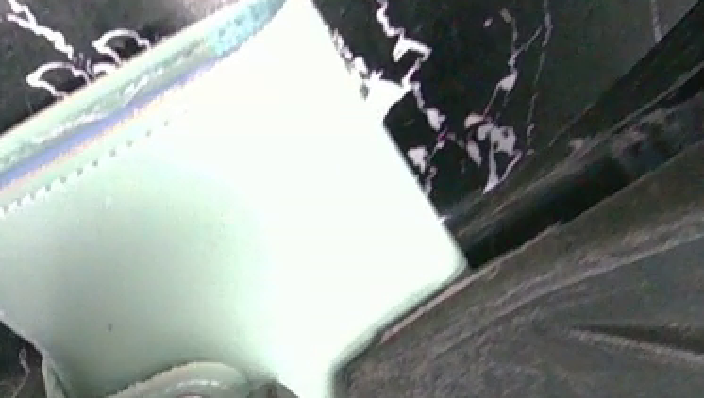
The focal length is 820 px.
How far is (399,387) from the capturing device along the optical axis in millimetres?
139

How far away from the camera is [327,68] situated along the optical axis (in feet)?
0.380

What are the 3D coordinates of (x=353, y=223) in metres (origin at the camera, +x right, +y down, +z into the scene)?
(0.000, 0.004, 0.127)

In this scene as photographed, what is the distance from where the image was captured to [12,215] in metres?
0.113

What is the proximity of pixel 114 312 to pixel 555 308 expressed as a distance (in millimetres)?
66

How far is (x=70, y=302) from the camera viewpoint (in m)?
0.123

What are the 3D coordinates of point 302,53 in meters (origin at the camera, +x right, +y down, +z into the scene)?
(-0.007, -0.019, 0.112)

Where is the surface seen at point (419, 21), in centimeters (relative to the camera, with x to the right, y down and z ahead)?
(1.2, -3.4, 17.2)

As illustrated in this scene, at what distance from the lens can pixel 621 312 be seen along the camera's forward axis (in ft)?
0.420

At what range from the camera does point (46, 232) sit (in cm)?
11.5

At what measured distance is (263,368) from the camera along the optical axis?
13.7 cm

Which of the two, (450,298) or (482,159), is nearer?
(450,298)

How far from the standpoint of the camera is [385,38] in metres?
0.170

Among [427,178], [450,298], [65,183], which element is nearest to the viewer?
[65,183]

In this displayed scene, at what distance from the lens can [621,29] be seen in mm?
199

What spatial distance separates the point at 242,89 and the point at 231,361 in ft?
0.160

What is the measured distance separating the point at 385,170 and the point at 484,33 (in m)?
0.067

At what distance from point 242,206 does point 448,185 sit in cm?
8.1

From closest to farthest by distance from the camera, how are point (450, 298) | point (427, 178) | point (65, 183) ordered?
point (65, 183)
point (450, 298)
point (427, 178)

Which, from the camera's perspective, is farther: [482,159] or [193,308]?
[482,159]

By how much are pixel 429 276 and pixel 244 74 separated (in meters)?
0.047

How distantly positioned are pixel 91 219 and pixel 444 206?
97 millimetres

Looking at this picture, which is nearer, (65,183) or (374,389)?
(65,183)
